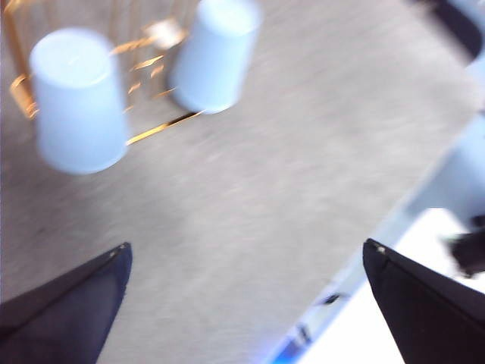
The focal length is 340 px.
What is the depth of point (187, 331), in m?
0.359
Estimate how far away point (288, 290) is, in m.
0.416
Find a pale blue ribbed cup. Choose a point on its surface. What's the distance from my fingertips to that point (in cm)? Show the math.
Where the fingertips would meet: pixel (247, 251), depth ≈ 13.3 cm
Pale blue ribbed cup: pixel (81, 119), depth ≈ 29.2 cm
Ahead = object depth - fingertip depth = 29.2 - 13.3 = 15.9 cm
Right of the fingertips ≈ -14.1 cm
Down from the fingertips ≈ -8.0 cm
Straight-line distance = sqrt(ahead^2 + right^2 + down^2) = sqrt(15.9^2 + (-14.1)^2 + (-8.0)^2) = 22.7 cm
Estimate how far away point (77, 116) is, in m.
0.287
